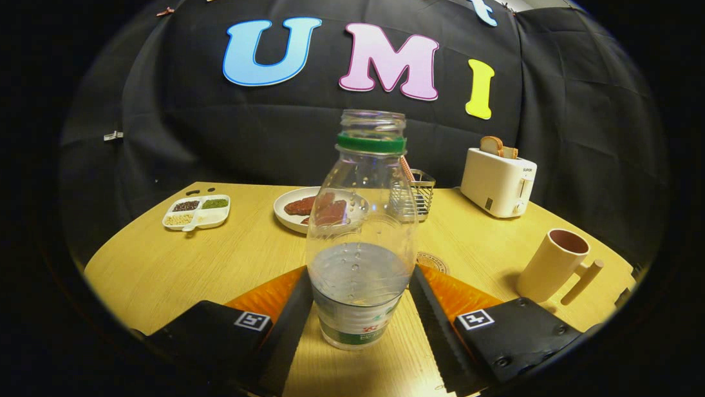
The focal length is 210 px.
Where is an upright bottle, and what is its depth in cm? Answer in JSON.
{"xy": [361, 245], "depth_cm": 9.0}
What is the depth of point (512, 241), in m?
0.346
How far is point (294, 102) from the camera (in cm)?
55.1
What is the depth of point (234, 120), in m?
0.515
